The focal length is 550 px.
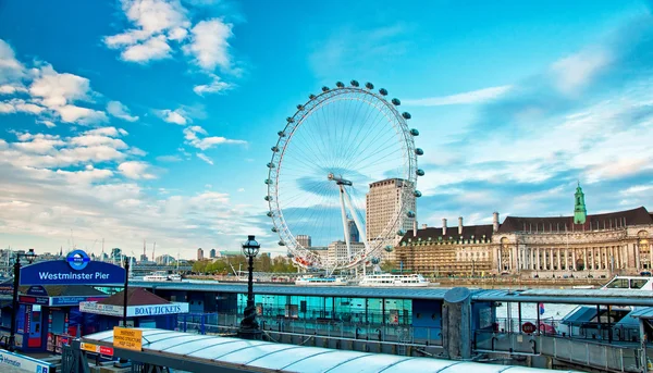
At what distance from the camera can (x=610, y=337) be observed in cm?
2323

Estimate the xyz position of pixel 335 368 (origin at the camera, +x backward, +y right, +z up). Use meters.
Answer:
(-10.72, 0.18, -3.55)

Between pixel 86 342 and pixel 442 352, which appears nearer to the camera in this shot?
pixel 86 342

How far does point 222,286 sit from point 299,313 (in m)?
8.29

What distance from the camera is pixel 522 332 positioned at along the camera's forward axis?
25.7m

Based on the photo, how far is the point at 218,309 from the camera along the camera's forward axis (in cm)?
3812

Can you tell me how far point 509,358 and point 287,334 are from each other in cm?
1092

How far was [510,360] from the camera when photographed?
72.9 ft

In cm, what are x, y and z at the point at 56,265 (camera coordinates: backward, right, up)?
(-2634, -1298, -381)

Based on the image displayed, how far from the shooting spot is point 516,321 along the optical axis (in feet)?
110

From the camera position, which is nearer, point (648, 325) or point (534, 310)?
point (648, 325)

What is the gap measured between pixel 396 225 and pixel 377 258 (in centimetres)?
864

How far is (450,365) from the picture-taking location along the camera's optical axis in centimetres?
1042

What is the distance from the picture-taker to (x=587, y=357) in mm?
19766

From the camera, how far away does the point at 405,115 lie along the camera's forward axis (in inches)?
2574

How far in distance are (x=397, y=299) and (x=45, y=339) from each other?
711 inches

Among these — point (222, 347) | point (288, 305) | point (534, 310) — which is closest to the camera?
point (222, 347)

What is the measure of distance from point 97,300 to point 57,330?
236cm

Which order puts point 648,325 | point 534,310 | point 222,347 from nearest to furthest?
point 222,347
point 648,325
point 534,310

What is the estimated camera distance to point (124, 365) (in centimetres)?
2027

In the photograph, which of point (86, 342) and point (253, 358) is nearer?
point (253, 358)

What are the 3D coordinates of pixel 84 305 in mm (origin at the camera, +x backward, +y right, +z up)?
(-25672, -11322, -5547)

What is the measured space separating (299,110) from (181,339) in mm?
60486
